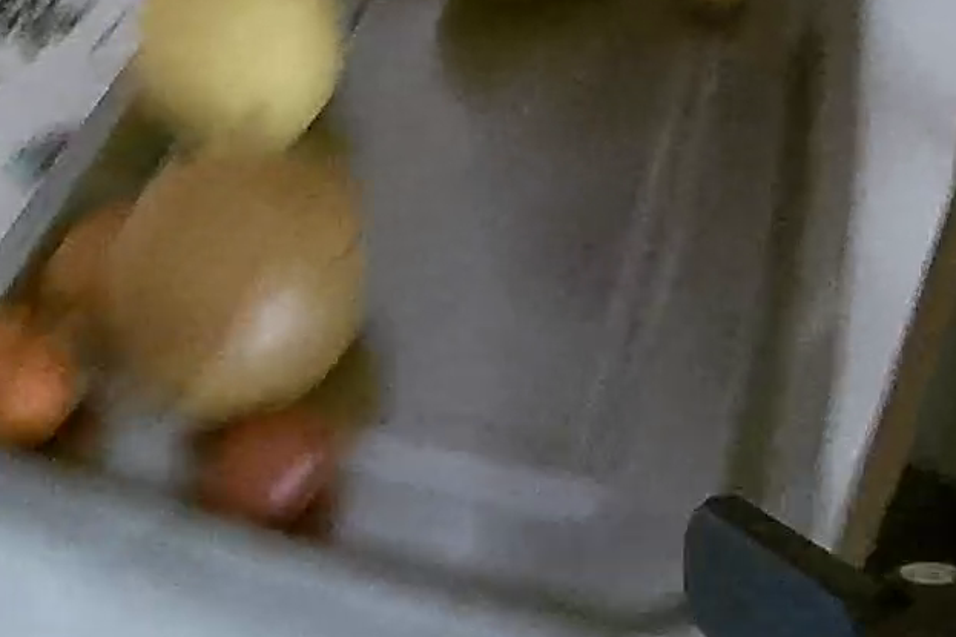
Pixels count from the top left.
In pixel coordinates with the origin at the top-left and y increasing downward, which has the larger y value: the yellow round fruit near (237, 63) or the brown oval fruit near (237, 277)?
(a) the yellow round fruit
(b) the brown oval fruit
b
Swinging the camera to the left, is the brown oval fruit near (237, 277) lost from view later or earlier than the middle of the current shot?
(a) later
(b) earlier
a
